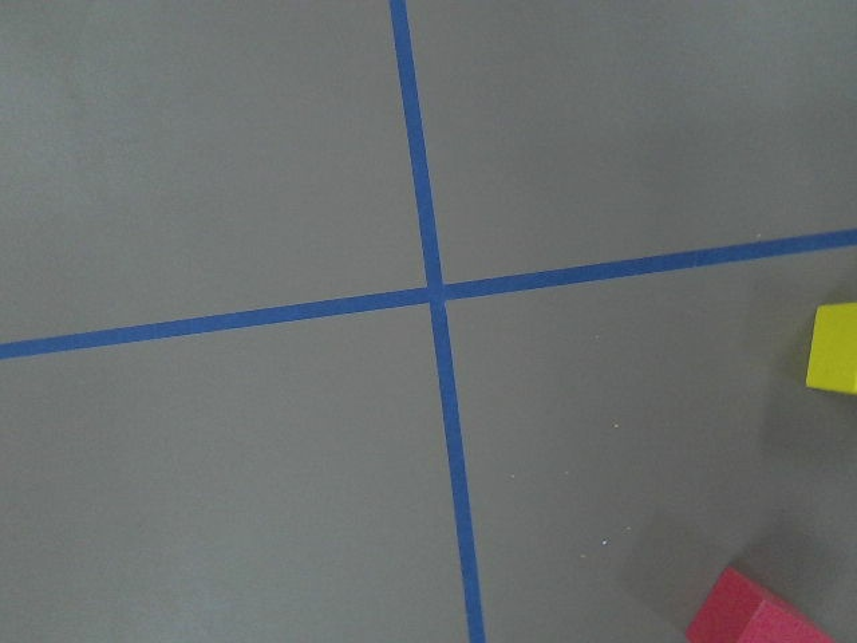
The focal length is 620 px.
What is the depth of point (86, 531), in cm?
39.8
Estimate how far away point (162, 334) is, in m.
0.40
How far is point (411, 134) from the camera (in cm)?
38.8
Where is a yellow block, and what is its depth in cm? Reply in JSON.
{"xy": [832, 371], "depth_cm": 35.3}
